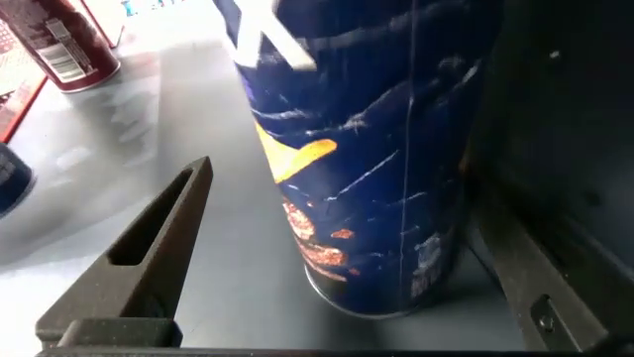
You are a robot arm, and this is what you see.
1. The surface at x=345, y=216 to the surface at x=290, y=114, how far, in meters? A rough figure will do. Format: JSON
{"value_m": 0.03}
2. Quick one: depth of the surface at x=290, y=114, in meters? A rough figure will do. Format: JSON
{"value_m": 0.07}
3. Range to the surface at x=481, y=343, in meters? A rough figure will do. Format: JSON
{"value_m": 0.13}
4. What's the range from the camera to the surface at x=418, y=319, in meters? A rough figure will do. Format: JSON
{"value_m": 0.14}
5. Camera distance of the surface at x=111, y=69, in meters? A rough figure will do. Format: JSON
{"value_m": 0.35}
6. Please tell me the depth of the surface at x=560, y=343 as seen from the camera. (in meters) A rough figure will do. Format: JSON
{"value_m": 0.07}
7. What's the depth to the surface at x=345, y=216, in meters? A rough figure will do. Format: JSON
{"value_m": 0.09}
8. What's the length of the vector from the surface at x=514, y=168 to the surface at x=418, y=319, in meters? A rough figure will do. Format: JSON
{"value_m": 0.08}
